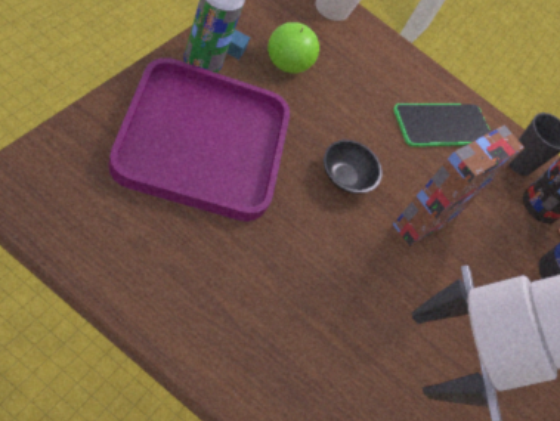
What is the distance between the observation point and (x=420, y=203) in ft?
2.761

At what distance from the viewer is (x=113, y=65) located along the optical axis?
207.5cm

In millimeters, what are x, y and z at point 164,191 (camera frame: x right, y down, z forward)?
(-131, -25, 813)

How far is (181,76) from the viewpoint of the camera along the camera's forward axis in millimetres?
920

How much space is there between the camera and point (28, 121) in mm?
1905

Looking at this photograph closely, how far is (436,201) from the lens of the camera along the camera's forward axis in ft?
2.679

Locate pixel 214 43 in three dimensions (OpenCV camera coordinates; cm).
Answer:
(-8.3, -21.6, 87.7)

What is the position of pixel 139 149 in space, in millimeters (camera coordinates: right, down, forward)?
(-167, -75, 847)

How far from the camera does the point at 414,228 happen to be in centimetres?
87.0

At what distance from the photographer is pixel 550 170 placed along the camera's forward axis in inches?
36.86

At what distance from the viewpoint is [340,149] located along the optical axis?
91.9 cm

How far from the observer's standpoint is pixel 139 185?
811 mm
